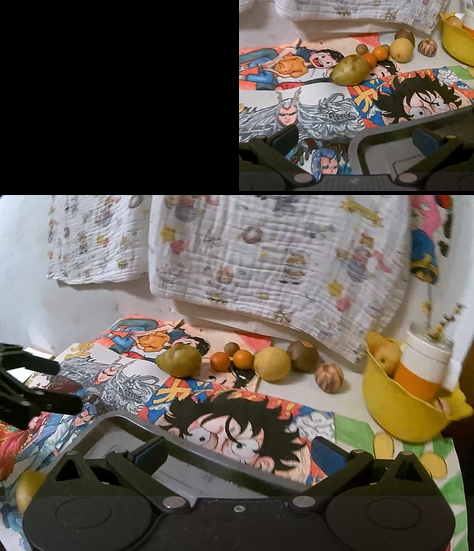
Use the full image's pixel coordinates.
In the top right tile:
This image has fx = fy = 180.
Range to the green pear at (350,70)? No need to be exact. Don't use digits.
two hundred ninety-six millimetres

How far is the yellow bowl at (467,50) from where the picture was taken? No need to be exact. Don't use digits.
three hundred ninety-one millimetres

Give me the depth of the point at (314,33). No need to be exact. Don't use digits.
three hundred ninety-five millimetres

Say whether the yellow round fruit at (401,50) sits closer to the lens than the point at (239,129) does. Answer yes or no.
no

